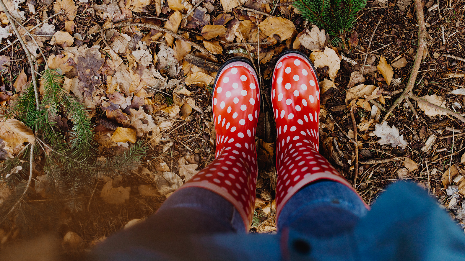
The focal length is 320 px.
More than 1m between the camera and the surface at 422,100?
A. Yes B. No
B.
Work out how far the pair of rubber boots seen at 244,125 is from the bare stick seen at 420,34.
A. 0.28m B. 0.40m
B.
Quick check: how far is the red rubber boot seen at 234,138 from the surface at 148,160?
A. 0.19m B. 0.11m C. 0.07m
A.
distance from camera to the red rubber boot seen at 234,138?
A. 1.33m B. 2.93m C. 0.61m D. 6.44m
C.
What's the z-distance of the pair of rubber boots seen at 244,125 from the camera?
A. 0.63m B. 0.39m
A.
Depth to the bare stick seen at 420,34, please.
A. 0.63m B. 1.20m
A.
